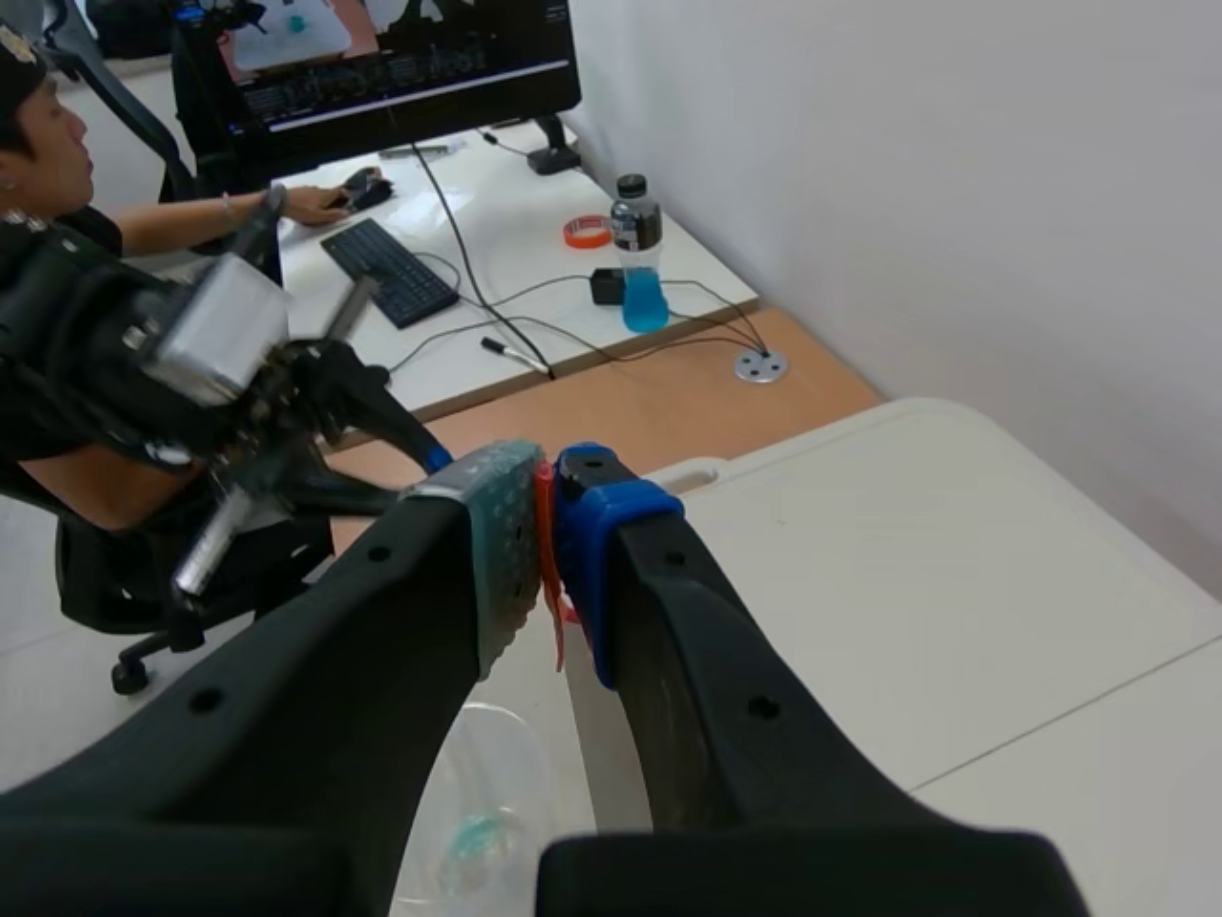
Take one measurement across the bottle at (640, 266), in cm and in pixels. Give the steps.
Actual size ≈ 22.5 cm
Endpoints: (633, 174), (645, 330)
Size in pixels = √((645 − 633)² + (330 − 174)²) = 156 px
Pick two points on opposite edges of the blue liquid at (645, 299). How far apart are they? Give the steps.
Actual size ≈ 9.2 cm
Endpoints: (645, 270), (645, 333)
Size in pixels = 333 − 270 = 63 px
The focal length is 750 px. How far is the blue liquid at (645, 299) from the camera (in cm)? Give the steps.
Depth = focal length × actual size / size in pixels = 750 × 9.2 / 63 = 109.5 cm
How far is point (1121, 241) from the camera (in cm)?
58.0
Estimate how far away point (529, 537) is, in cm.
12.4
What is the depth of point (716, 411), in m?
0.967
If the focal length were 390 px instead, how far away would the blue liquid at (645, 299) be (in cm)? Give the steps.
Depth = focal length × actual size / size in pixels = 390 × 9.2 / 63 = 57.0 cm
